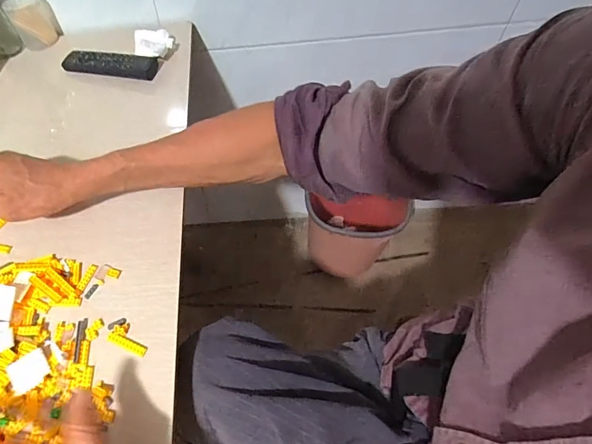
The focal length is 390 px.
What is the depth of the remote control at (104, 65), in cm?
57.5
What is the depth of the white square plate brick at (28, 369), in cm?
34.3
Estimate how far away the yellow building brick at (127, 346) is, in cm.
35.9
